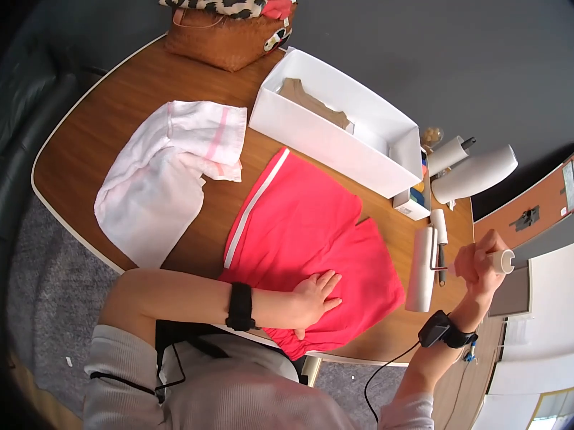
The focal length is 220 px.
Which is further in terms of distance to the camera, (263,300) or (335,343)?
(335,343)

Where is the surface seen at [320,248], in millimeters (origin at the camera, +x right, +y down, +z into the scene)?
(58, 59, 386)

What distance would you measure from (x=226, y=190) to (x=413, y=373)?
0.460 m

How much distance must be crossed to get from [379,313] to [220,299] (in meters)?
0.325

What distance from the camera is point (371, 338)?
37.4 centimetres

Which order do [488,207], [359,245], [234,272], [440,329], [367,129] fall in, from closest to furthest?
[440,329] < [234,272] < [359,245] < [367,129] < [488,207]

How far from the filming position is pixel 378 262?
424mm

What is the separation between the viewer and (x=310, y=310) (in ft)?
0.844

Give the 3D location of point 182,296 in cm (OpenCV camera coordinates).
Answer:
(-11.9, 9.2, 21.9)

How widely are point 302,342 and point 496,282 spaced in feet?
0.973

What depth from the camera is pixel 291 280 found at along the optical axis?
35.2cm

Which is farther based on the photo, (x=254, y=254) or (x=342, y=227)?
(x=342, y=227)

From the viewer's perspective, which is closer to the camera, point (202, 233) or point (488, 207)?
point (202, 233)

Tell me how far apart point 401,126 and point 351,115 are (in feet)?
0.459

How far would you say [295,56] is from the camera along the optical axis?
1.377 ft

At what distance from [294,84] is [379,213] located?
0.377 meters

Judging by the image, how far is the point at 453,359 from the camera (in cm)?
22.0

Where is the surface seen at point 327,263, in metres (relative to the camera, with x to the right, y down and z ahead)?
(0.072, 0.088, 0.385)

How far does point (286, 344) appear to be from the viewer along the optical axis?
1.015 feet

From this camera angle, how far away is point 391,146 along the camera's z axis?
559 mm

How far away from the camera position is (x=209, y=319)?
0.716ft

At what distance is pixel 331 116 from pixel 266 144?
0.197 meters

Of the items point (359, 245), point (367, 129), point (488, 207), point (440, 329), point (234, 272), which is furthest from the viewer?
point (488, 207)
